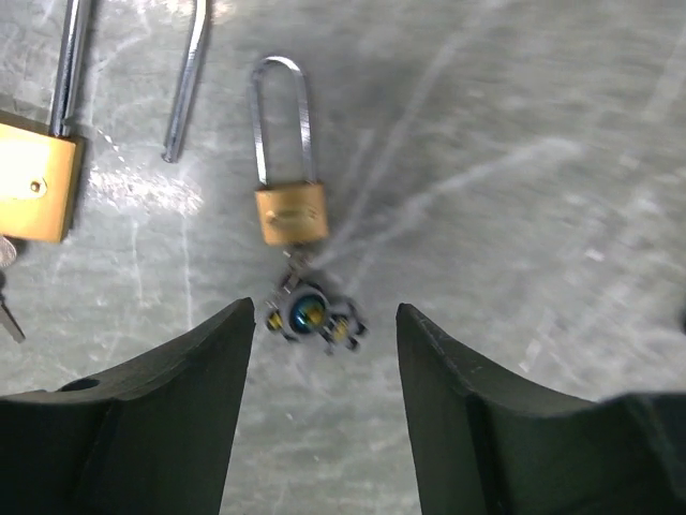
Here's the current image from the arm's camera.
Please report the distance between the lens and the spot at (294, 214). 190 millimetres.
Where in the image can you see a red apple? I don't see a red apple.
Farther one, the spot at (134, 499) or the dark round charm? The dark round charm.
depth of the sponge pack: I can't spot any sponge pack.
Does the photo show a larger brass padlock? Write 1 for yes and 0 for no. 1
